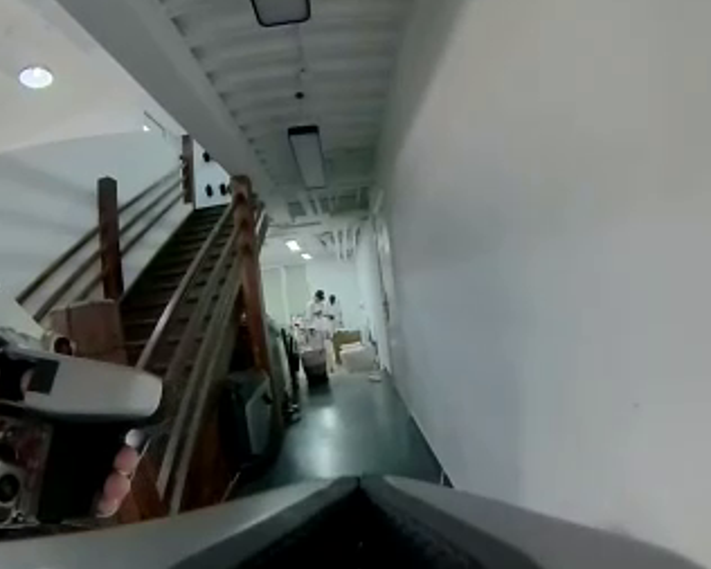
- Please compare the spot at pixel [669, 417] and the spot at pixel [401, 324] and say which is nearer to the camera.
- the spot at pixel [669, 417]
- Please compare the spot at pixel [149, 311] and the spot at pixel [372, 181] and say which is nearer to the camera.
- the spot at pixel [149, 311]
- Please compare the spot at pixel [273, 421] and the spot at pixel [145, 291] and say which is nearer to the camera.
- the spot at pixel [273, 421]
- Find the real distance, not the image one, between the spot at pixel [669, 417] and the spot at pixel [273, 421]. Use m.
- approx. 2.73 metres
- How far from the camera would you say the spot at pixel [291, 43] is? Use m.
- approx. 1.63 metres
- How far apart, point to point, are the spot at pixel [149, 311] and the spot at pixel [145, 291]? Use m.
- approx. 0.42 metres
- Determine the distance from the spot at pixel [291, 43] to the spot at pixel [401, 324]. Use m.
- approx. 2.28 metres
